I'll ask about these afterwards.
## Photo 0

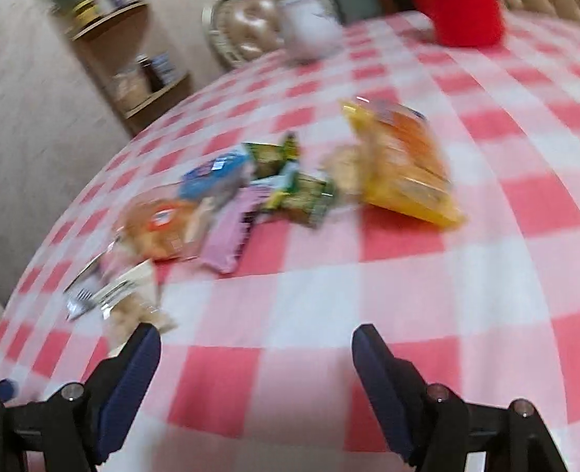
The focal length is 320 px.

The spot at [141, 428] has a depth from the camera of 15.8 centimeters.
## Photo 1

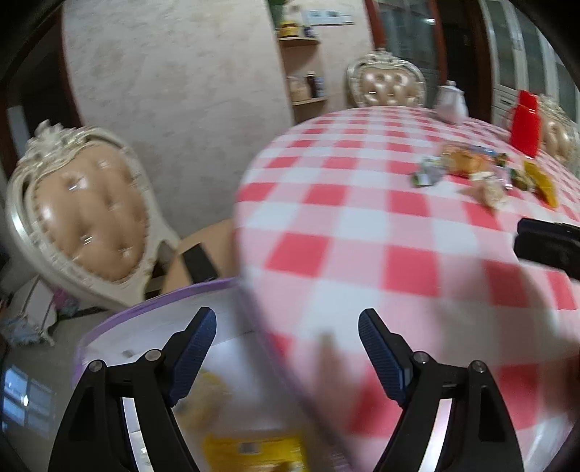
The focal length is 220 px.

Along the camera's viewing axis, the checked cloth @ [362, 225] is 23.1 centimeters out.
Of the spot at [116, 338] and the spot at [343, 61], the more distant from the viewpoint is the spot at [343, 61].
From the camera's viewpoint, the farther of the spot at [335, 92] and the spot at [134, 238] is the spot at [335, 92].
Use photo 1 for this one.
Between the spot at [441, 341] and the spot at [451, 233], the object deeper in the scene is the spot at [451, 233].
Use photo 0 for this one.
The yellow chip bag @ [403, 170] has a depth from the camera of 16.9 centimeters.
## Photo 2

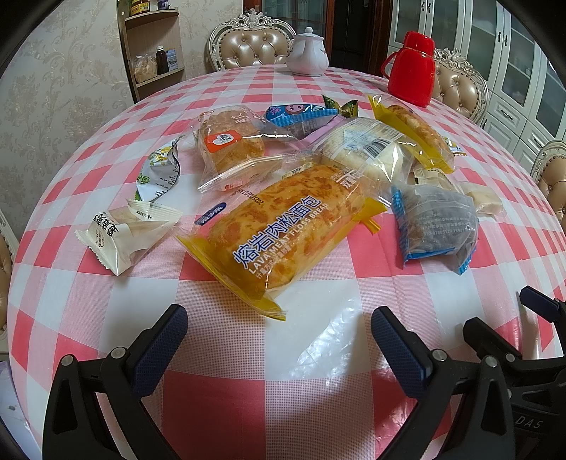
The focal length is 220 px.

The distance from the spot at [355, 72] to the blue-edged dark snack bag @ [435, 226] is 84.8 centimeters.
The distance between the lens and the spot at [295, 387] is 8.8 centimeters.
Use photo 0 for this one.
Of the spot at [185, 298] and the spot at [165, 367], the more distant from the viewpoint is the spot at [185, 298].
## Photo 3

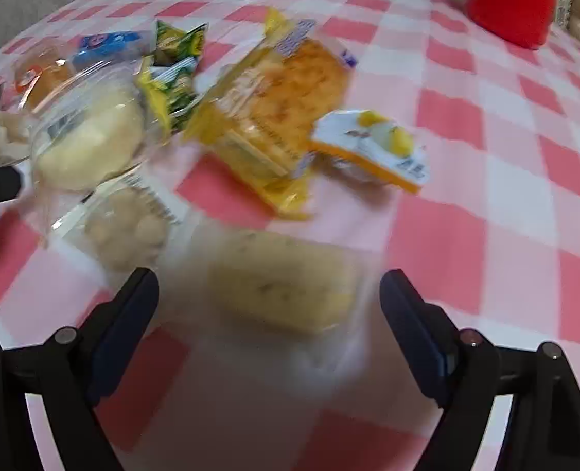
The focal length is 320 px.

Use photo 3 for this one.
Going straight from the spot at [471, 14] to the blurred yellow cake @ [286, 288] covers 43.5 centimeters.
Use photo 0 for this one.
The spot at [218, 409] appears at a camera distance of 15.4 centimeters.
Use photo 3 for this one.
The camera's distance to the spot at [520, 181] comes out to 16.0 centimeters.
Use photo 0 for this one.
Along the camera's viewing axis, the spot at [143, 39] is 101.1 centimeters out.
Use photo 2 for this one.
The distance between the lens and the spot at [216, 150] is 13.2 centimeters.
